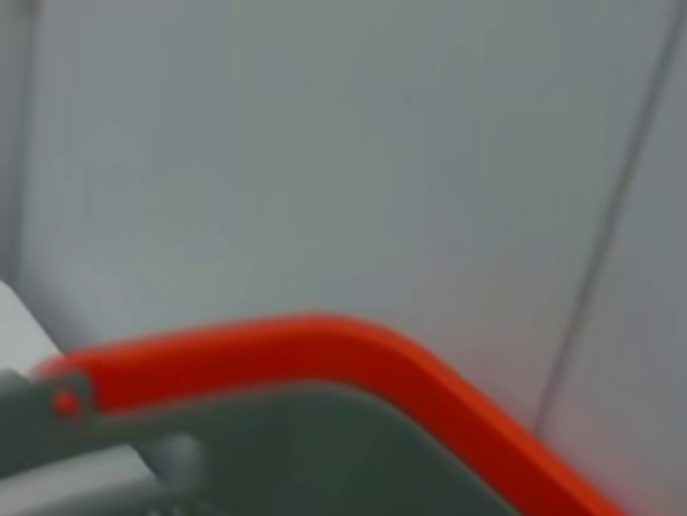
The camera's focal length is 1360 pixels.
Input: How far away does pixel x=658, y=514 sit from the point where this was shot in inches? A rough figure will do. Tell me briefly.
Output: The camera is separated from pixel x=658, y=514 by 18 inches.
Input: is pixel x=363, y=510 more distant from the lens than pixel x=233, y=131
Write 1 for yes and 0 for no.
Output: 0
Input: Depth reading at pixel x=429, y=375 in inches? A rough figure will do. Tell me briefly.
Output: The camera depth at pixel x=429, y=375 is 19 inches.
Input: From this vantage point, how far off is pixel x=197, y=395 in inches? A rough figure will do. Tell me briefly.
Output: The distance from the camera to pixel x=197, y=395 is 19 inches.
Input: How far from pixel x=429, y=375 is pixel x=363, y=510 in inches? A rough figure will do. Tell me briefly.
Output: The distance of pixel x=363, y=510 from pixel x=429, y=375 is about 3 inches.
